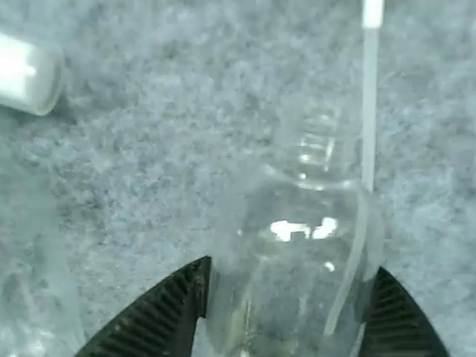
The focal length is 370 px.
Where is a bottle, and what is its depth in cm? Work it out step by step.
Position in the image: (297, 253)
Opposite edges: (216, 243), (382, 259)
Apparent span = sqrt((382 - 216)^2 + (259 - 243)^2) = 167 px
Real span: about 5.1 cm
Distance = focal length * real span / apparent span = 370 * 5.1 / 167 = 11.3 cm
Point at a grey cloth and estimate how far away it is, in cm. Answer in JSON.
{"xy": [179, 82], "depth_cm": 10.0}
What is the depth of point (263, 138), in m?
0.10
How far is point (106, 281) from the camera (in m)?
0.12
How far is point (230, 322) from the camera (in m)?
0.13
